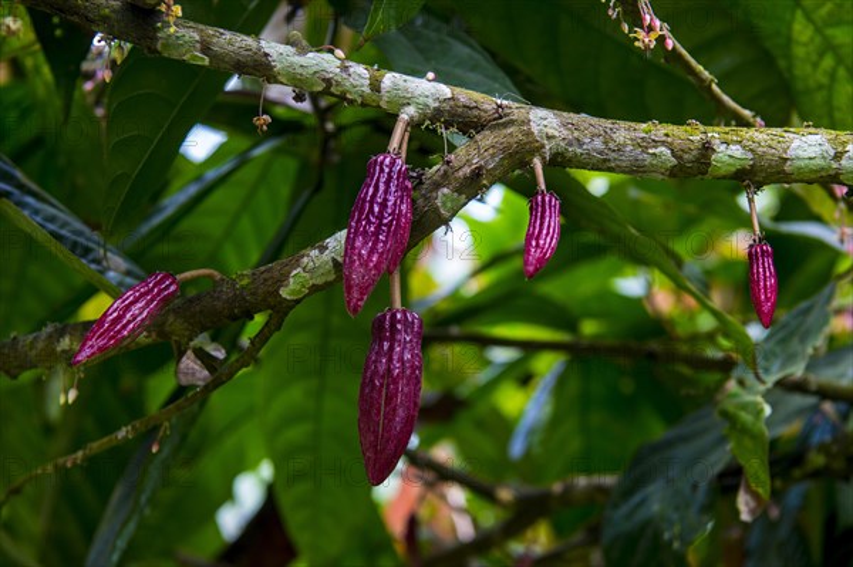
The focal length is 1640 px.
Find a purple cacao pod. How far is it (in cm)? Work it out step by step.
Pixel: (390, 391)
Edges: (376, 485), (401, 309)
Span in the image = √((401 - 376)² + (485 - 309)²) = 178 px
True span ≈ 10.3 cm
Distance = focal length · true span / span in the image = 1640 · 10.3 / 178 = 94.9 cm
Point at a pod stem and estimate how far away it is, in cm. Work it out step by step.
Pixel: (752, 209)
Edges: (748, 182), (757, 240)
Span in the image = √((757 - 748)² + (240 - 182)²) = 59 px
True span ≈ 3.6 cm
Distance = focal length · true span / span in the image = 1640 · 3.6 / 59 = 100.1 cm
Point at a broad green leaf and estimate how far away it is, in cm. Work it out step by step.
Pixel: (646, 256)
Edges: (552, 185), (754, 346)
Span in the image = √((754 - 552)² + (346 - 185)²) = 258 px
True span ≈ 19.0 cm
Distance = focal length · true span / span in the image = 1640 · 19.0 / 258 = 120.8 cm
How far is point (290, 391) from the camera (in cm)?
159.1
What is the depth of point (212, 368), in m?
1.080
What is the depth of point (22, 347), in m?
1.106
